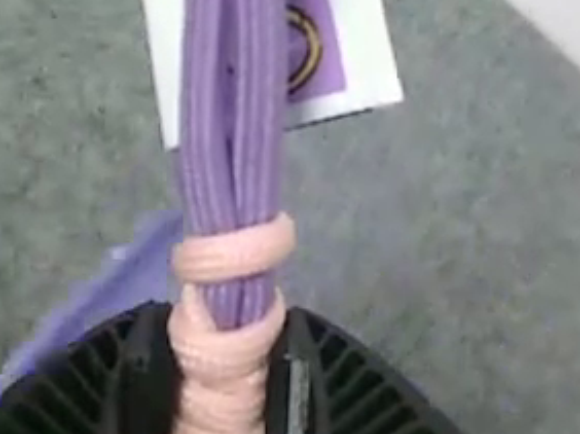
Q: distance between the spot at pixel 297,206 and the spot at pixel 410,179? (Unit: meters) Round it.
0.06
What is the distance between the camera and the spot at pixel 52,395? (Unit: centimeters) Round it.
11
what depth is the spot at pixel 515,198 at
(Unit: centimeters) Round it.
46
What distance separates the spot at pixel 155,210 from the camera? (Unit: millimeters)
394
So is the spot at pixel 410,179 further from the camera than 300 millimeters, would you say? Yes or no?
yes
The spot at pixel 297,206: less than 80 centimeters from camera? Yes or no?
yes
